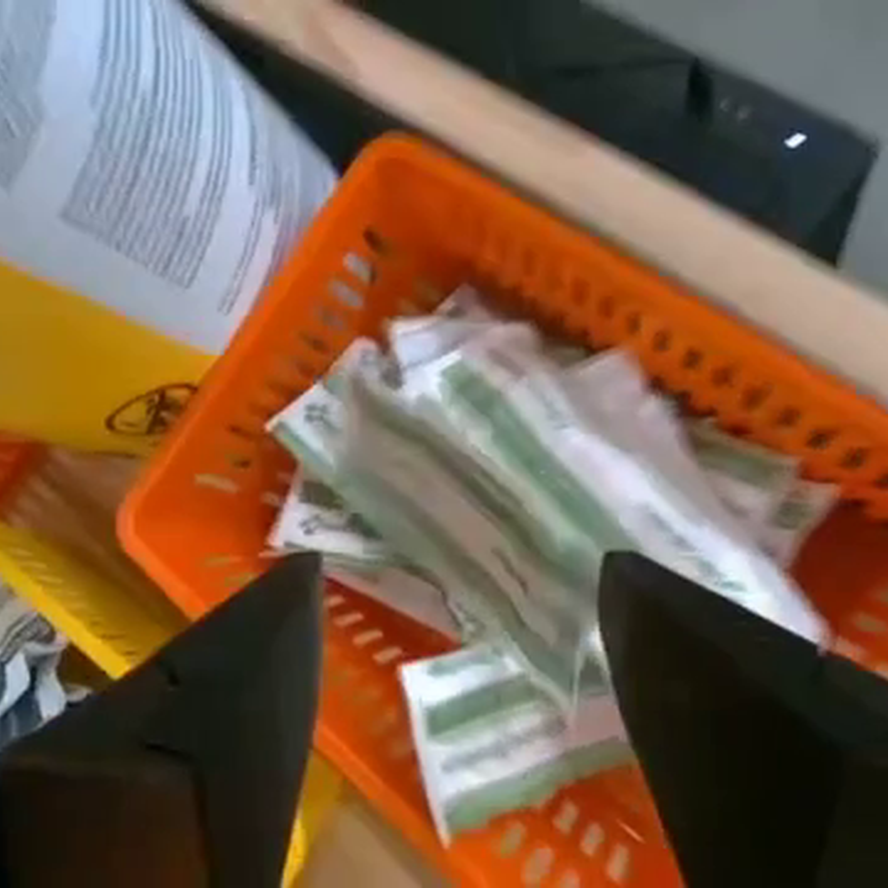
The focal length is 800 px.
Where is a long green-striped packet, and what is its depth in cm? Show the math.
Position in the image: (506, 748)
Edges: (485, 645), (538, 802)
Apparent size = √((538 - 485)² + (802 - 645)²) = 166 px
Physical size ≈ 3.1 cm
Distance from the camera = focal length · physical size / apparent size = 800 · 3.1 / 166 = 14.9 cm
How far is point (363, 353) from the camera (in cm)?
20.1
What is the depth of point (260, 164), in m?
0.176
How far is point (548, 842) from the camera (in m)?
0.157
